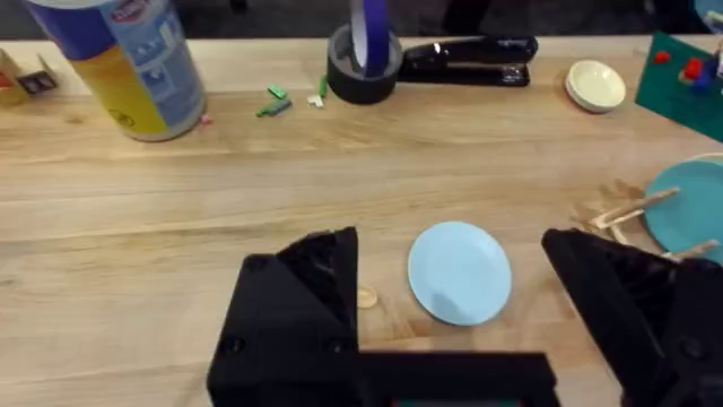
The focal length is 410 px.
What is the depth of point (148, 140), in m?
0.477
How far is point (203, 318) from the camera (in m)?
0.411
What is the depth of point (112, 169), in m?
0.464
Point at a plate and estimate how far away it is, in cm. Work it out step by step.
Position in the image: (458, 265)
Opposite edges: (459, 222), (459, 325)
Span in pixels = 325 - 222 = 103 px
Physical span ~ 11.4 cm
Depth = focal length * physical span / span in pixels = 410 * 11.4 / 103 = 45.4 cm
